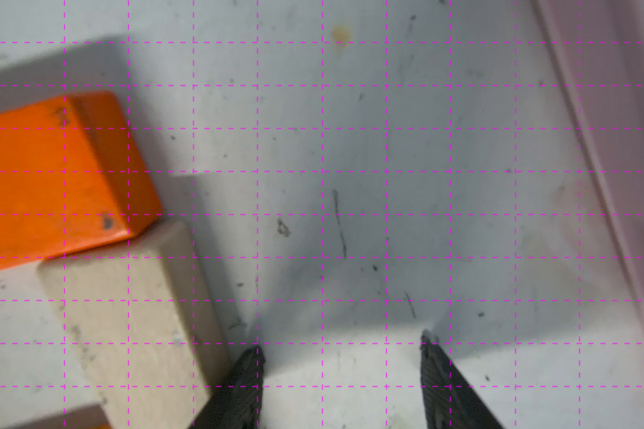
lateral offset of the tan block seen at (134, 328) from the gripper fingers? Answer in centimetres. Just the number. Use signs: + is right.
-4.9
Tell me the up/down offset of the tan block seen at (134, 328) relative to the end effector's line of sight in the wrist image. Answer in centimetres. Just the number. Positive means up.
2.3
